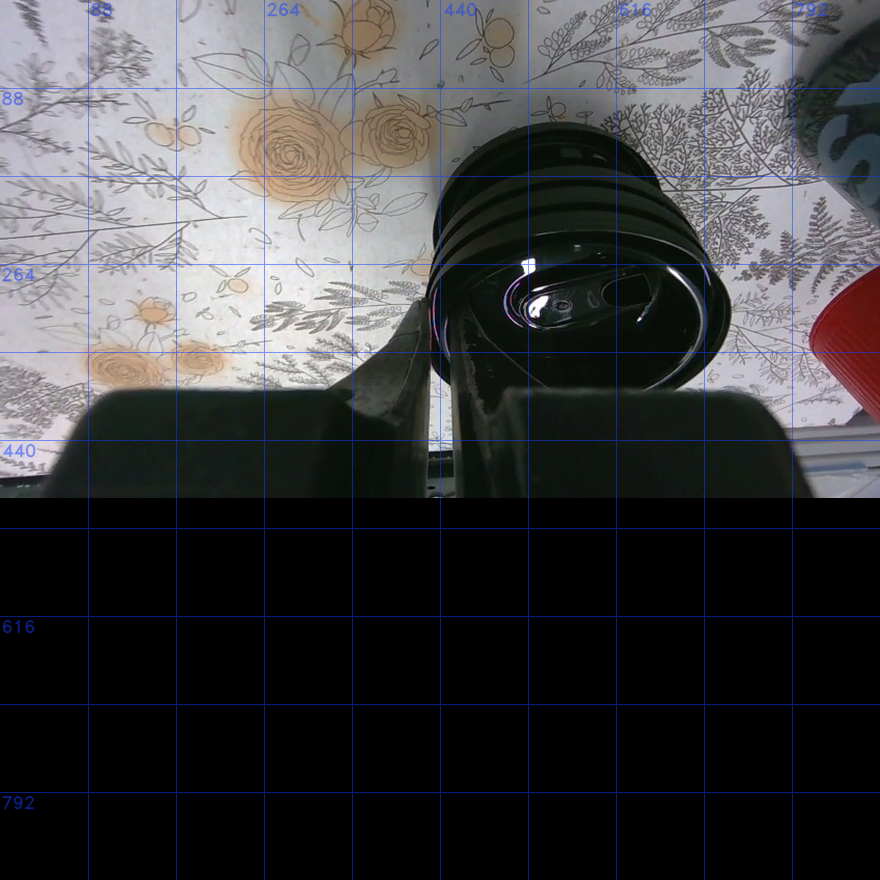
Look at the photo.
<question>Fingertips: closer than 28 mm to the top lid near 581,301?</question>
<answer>No.</answer>
